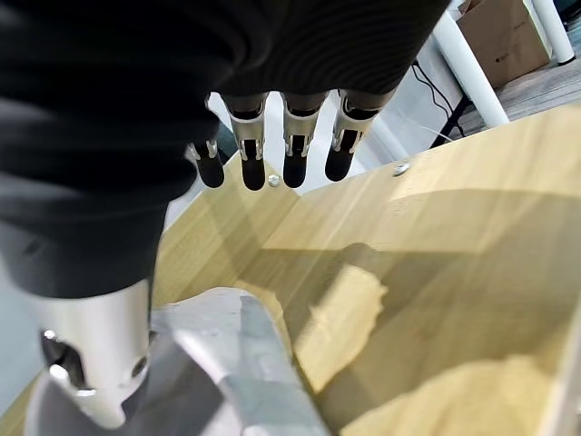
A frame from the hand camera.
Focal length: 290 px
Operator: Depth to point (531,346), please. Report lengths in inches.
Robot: Maybe 2.9 inches.
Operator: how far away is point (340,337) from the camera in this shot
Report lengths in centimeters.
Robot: Estimated at 12.1 centimeters.
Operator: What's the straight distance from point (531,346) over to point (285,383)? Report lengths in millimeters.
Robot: They're about 71 millimeters apart.
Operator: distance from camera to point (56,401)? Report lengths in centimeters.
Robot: Its depth is about 9.4 centimeters.
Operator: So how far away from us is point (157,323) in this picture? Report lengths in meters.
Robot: Depth: 0.109 meters.
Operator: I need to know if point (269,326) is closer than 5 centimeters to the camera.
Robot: no
